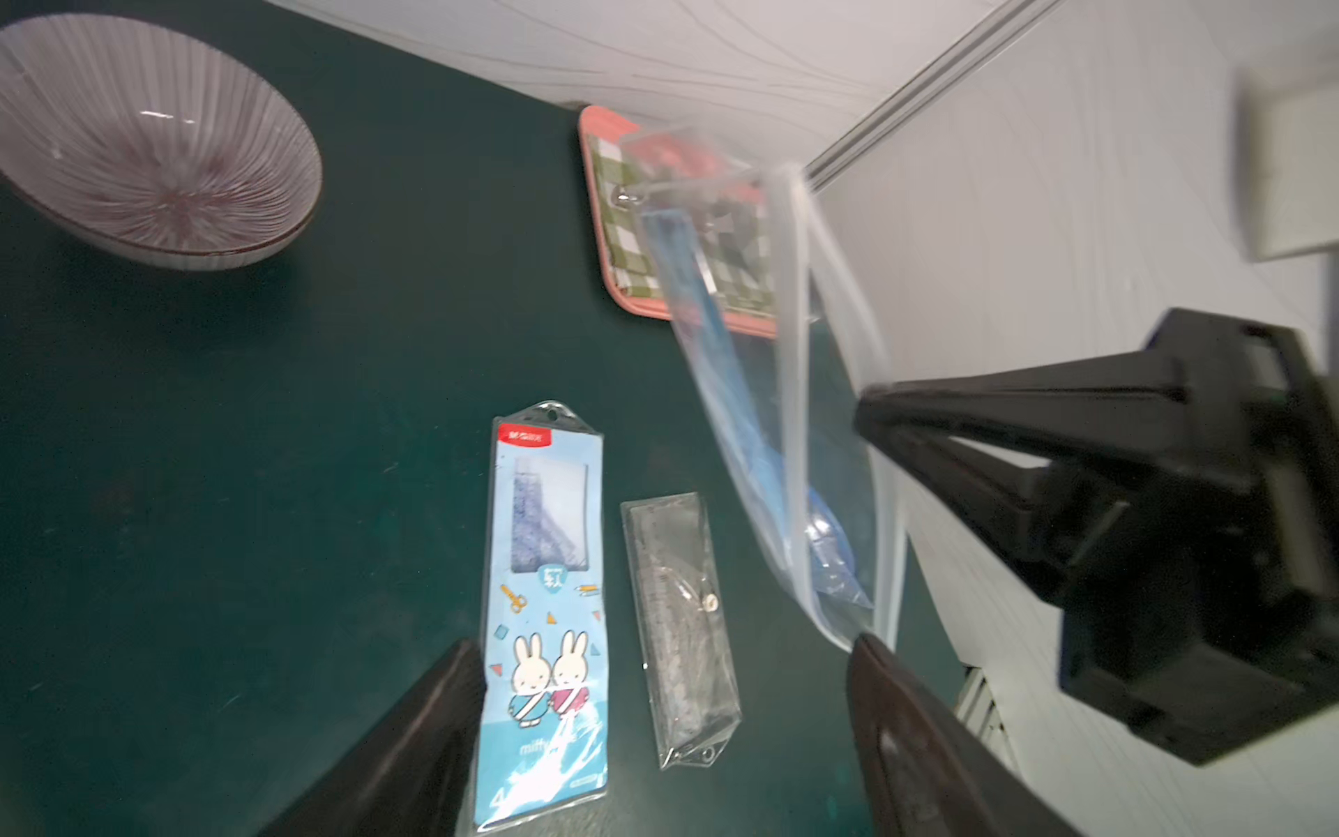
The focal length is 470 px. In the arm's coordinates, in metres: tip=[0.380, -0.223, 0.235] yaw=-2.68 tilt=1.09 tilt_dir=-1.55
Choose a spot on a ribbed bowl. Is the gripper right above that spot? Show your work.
Ribbed bowl: pixel (152, 145)
Spot straight below the gripper: (398, 658)
Error right in the picture ~ -0.165 m
Error up in the picture ~ 0.213 m
Picture right, in the arm's axes = (cos(yaw), sin(yaw)) = (cos(-2.68), sin(-2.68)) = (-0.895, -0.445)
Picture up, in the arm's axes = (-sin(yaw), cos(yaw)) = (0.445, -0.895)
Move = error right * picture right + error up * picture up = -0.165 * (-0.895, -0.445) + 0.213 * (0.445, -0.895) = (0.242, -0.117) m
Target = tip + move = (0.380, -0.223) + (0.242, -0.117) = (0.622, -0.340) m
Length of the move = sqrt(0.242**2 + (-0.117)**2) = 0.269 m
Lined up (within 0.02 m)? 0.269 >= 0.02, so no
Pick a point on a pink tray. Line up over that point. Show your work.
Pink tray: pixel (649, 311)
Spot straight below the gripper: (398, 658)
Error right in the picture ~ 0.151 m
Error up in the picture ~ 0.272 m
Picture right, in the arm's axes = (cos(yaw), sin(yaw)) = (cos(-2.68), sin(-2.68)) = (-0.895, -0.445)
Picture up, in the arm's axes = (-sin(yaw), cos(yaw)) = (0.445, -0.895)
Move = error right * picture right + error up * picture up = 0.151 * (-0.895, -0.445) + 0.272 * (0.445, -0.895) = (-0.014, -0.311) m
Target = tip + move = (0.380, -0.223) + (-0.014, -0.311) = (0.366, -0.534) m
Length of the move = sqrt((-0.014)**2 + (-0.311)**2) = 0.311 m
Already lined up (within 0.02 m)? 0.311 >= 0.02, so no
